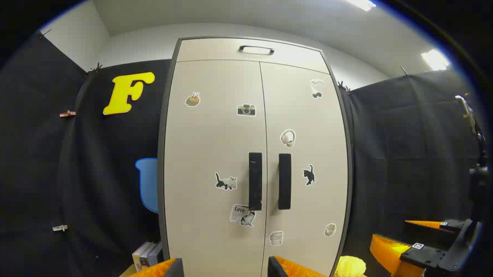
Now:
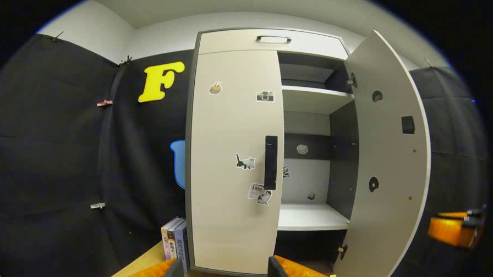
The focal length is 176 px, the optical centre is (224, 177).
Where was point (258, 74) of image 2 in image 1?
[239, 86]
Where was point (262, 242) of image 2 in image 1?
[248, 264]
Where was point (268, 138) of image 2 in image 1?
[251, 155]
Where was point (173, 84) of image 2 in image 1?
[140, 96]
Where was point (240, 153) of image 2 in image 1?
[219, 171]
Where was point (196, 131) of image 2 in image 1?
[170, 146]
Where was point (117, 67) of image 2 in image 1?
[85, 75]
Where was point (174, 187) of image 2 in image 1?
[141, 210]
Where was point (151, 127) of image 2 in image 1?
[115, 143]
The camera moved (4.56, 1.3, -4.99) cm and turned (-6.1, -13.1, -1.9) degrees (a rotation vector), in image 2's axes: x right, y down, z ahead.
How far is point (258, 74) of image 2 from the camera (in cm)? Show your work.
Match in image 1: (239, 86)
Lens distortion: too large to triangulate
Depth by eye ≈ 42.1 cm
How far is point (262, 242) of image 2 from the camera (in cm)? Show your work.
Match in image 1: (248, 264)
Lens distortion: too large to triangulate
Depth by eye ≈ 47.9 cm
